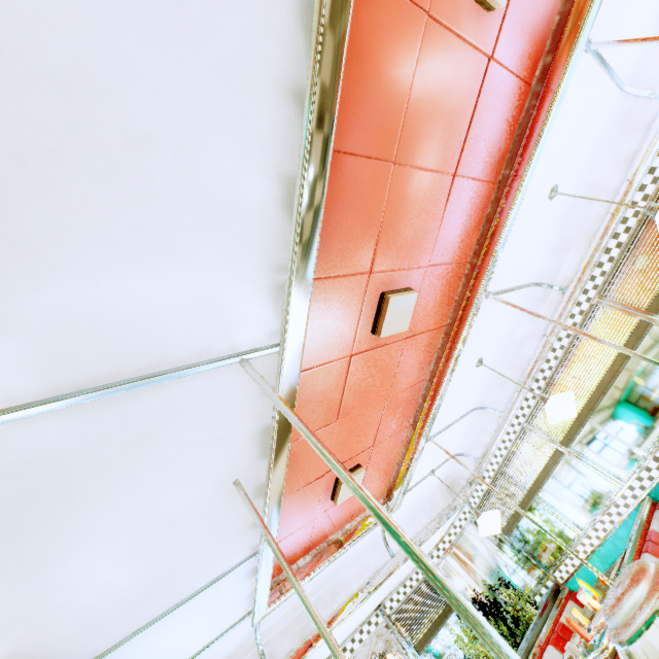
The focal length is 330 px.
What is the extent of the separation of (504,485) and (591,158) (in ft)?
15.1

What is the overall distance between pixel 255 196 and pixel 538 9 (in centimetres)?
233

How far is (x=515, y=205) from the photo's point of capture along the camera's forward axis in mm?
2664

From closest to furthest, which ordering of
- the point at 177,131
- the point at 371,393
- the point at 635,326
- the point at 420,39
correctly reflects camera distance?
the point at 177,131 → the point at 420,39 → the point at 371,393 → the point at 635,326

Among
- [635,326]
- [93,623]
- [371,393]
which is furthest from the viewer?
[635,326]

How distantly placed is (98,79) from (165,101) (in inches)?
6.9

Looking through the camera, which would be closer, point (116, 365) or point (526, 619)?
point (116, 365)

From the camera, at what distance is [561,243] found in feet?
12.8

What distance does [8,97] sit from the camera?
0.85 metres

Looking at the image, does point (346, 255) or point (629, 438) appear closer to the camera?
point (346, 255)

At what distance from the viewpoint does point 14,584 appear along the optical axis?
1.48m

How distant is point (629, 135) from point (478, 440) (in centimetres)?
429

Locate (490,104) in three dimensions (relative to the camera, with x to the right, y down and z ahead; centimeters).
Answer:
(109, -152, 223)

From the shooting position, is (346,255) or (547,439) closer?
(346,255)

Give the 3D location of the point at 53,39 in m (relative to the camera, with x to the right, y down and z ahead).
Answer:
(-0.71, -0.75, 0.85)

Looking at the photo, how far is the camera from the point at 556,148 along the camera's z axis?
9.44ft

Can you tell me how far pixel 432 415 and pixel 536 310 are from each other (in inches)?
80.5

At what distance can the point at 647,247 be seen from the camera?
3539 mm

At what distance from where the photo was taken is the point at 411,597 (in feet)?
17.1

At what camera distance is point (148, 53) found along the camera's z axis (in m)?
0.97

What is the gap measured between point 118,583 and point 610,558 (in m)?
5.65

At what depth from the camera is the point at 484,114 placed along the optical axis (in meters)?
2.24

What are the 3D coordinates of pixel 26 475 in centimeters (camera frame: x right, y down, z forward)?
(-119, 57, 129)
